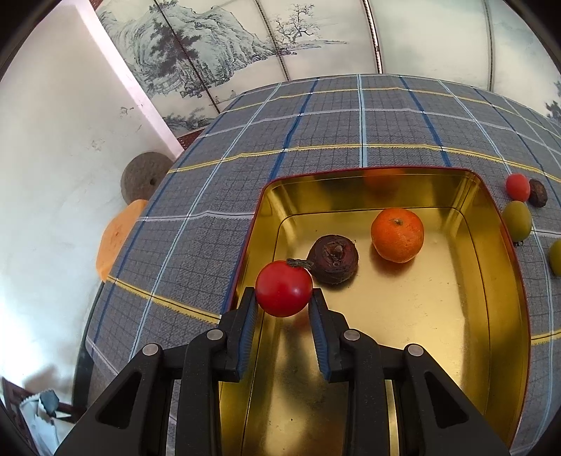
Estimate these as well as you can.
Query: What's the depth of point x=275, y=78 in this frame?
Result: 884 mm
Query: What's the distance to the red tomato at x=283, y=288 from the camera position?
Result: 105 mm
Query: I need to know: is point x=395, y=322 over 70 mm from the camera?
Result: Yes
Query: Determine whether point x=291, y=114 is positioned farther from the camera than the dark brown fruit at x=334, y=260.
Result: Yes
